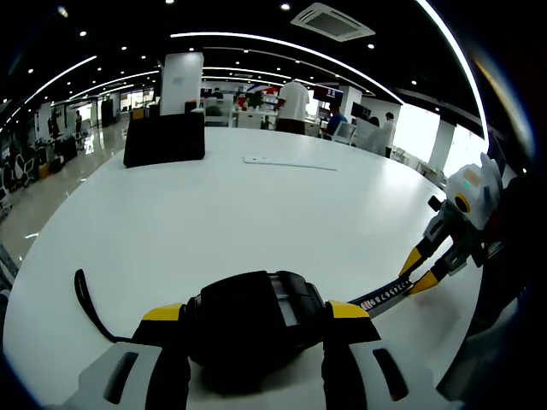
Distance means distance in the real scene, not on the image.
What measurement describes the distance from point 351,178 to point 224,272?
0.478m

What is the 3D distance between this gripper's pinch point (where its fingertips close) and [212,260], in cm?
9.8

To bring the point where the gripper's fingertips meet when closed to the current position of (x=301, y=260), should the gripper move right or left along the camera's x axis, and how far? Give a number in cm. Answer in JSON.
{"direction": "right", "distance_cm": 4.1}

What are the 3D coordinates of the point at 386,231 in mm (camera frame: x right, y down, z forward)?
(237, 28, 294)

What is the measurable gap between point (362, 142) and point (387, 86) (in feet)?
13.825

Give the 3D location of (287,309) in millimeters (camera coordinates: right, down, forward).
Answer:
(11, 44, 77)

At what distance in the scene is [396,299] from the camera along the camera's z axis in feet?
0.547

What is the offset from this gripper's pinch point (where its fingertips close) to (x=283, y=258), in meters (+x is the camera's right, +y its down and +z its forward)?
(0.019, -0.009, 0.095)

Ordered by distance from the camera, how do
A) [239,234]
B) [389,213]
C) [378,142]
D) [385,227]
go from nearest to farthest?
1. [239,234]
2. [385,227]
3. [389,213]
4. [378,142]

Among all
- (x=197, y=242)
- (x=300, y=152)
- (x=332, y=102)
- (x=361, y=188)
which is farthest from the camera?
(x=332, y=102)

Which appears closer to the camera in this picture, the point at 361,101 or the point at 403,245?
the point at 403,245

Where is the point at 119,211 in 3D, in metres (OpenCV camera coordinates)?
(-0.236, -0.008, 0.226)

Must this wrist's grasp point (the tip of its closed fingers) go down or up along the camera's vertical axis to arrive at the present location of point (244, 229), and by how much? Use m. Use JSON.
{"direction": "up", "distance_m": 0.041}

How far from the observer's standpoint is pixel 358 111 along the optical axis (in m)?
3.054

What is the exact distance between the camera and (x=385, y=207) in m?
0.379

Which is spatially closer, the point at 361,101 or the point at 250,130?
the point at 250,130

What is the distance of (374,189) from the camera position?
1.552ft

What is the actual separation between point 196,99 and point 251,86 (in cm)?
232.7

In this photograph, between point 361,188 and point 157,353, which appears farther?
point 361,188

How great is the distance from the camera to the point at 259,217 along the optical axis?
270 mm

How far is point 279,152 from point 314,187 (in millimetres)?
250

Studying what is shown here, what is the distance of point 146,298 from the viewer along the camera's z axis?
136 millimetres

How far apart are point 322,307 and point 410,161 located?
18.453ft

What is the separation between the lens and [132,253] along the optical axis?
0.174 m

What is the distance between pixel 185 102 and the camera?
3.781m

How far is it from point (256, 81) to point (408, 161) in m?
5.513

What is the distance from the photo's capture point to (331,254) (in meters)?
0.227
